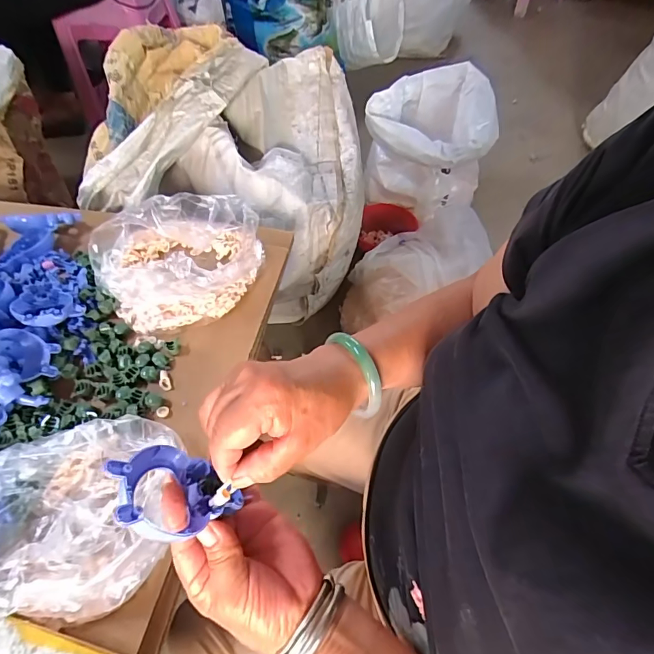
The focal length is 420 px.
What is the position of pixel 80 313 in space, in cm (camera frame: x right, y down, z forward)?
(-30.2, -1.6, 51.2)

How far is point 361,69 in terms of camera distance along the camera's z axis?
158.4 cm

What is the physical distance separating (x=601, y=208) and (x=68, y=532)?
1.544 feet

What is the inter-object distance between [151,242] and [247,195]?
0.186 m

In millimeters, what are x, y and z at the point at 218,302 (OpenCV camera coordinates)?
(-137, -32, 530)

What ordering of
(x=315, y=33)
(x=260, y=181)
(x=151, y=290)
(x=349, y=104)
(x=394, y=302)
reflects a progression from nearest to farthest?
1. (x=151, y=290)
2. (x=260, y=181)
3. (x=349, y=104)
4. (x=394, y=302)
5. (x=315, y=33)

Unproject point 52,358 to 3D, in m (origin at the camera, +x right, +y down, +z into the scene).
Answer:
(-0.311, 0.036, 0.475)

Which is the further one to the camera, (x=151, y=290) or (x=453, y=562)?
(x=151, y=290)

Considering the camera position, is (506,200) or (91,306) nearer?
(91,306)

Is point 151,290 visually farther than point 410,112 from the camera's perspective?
No

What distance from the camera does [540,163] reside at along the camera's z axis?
141.7 centimetres

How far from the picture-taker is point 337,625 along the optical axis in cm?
27.3

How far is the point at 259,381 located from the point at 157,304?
0.321m

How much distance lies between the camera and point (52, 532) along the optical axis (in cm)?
36.4

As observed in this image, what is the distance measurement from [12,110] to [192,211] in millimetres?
674

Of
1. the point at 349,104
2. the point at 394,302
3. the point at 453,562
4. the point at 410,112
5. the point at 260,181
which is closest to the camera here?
the point at 453,562

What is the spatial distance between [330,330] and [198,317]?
0.577 m

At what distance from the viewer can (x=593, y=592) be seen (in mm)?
154

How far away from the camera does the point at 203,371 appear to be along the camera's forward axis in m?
0.490

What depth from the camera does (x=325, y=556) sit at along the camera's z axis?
76.9cm

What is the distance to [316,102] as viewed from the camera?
2.653 ft

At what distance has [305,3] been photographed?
1.266 meters

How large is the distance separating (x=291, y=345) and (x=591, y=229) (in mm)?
872
